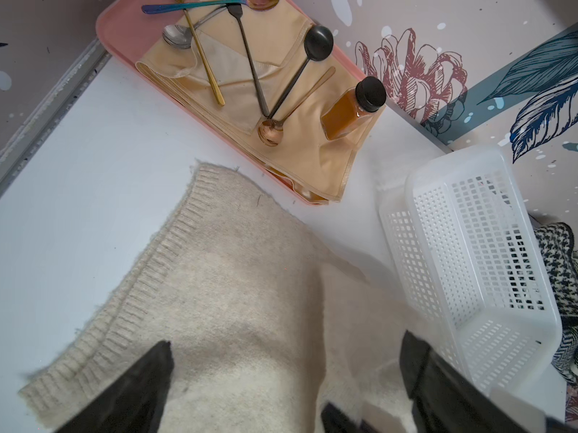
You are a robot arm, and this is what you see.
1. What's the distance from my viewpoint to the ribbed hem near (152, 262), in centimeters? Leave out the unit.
30.1
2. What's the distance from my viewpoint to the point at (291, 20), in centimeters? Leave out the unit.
40.9
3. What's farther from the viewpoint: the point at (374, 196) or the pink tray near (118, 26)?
point at (374, 196)
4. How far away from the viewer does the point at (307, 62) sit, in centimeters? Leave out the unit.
41.5
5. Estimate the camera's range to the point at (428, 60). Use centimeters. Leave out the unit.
44.1
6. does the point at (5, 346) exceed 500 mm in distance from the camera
nope
